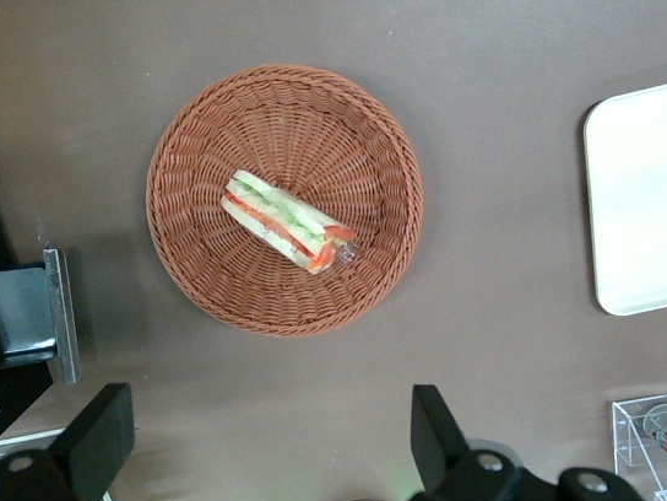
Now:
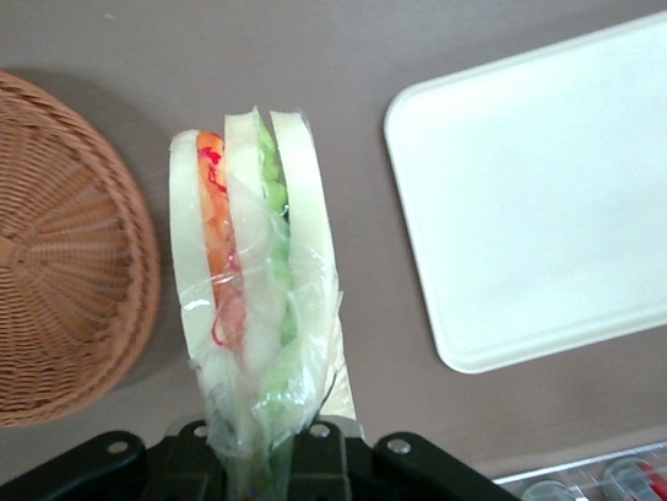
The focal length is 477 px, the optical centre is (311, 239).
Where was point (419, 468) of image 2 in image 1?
on the gripper
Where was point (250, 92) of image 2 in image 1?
[486, 94]
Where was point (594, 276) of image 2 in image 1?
out of view
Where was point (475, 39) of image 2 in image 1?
[660, 62]
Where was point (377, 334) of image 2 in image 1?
[551, 283]
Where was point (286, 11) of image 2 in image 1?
[522, 36]
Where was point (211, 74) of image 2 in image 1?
[459, 79]
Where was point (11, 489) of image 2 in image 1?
on the gripper
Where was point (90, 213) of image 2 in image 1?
[359, 179]
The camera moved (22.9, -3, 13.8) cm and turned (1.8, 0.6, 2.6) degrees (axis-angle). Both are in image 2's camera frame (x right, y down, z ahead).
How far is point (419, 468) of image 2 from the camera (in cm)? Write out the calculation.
Same point in image 1: it moves with the camera, so can't triangulate
Depth ≈ 10.0 cm
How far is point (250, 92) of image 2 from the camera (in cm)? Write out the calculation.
Same point in image 1: (486, 94)
Lens distortion: small
Corrected for the turn = (486, 94) rotated by (-1.8, -0.6, -2.6) degrees = (472, 103)
Parallax in x = 472 - 250 = 222 px
Pixels from centre = 472 - 311 = 161 px
Depth = (focal length * move right - pixels from centre * move ahead) / parallax = (477 * 22.9 - 161 * 13.8) / 222 = (10923.3 - 2221.8) / 222 = 8701.5 / 222 = 39.2 cm
